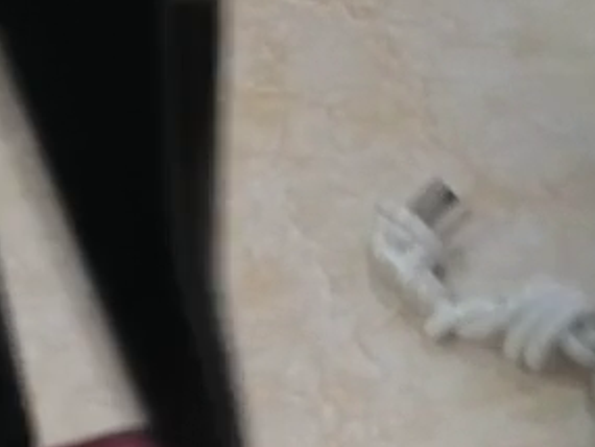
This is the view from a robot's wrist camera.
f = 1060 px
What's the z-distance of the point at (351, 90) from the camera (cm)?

Around 49.0 cm.

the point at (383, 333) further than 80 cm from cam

no

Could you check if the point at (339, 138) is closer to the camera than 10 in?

no

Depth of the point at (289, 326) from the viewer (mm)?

About 390 mm from the camera.

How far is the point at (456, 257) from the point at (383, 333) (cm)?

I get 4.7 cm.

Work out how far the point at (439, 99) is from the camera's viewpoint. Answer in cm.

About 47.9 cm from the camera.

